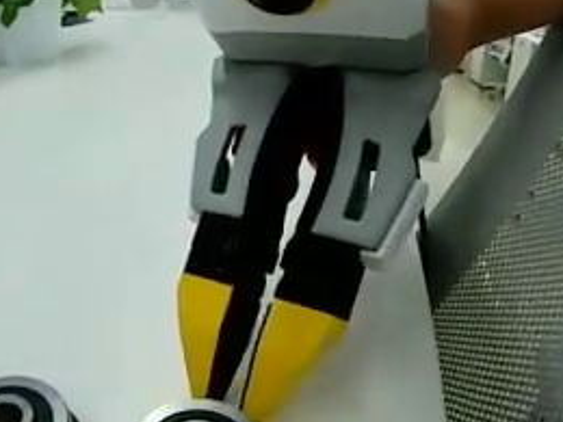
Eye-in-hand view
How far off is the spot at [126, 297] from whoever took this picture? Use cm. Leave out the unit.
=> 20.2
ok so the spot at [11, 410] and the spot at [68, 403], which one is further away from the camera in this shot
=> spot at [68, 403]
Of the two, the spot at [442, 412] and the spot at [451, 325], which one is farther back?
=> spot at [451, 325]
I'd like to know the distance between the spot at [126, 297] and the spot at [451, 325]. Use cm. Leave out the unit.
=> 16.0
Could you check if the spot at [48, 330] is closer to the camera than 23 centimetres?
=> Yes.
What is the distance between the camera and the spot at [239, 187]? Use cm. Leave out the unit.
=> 15.8
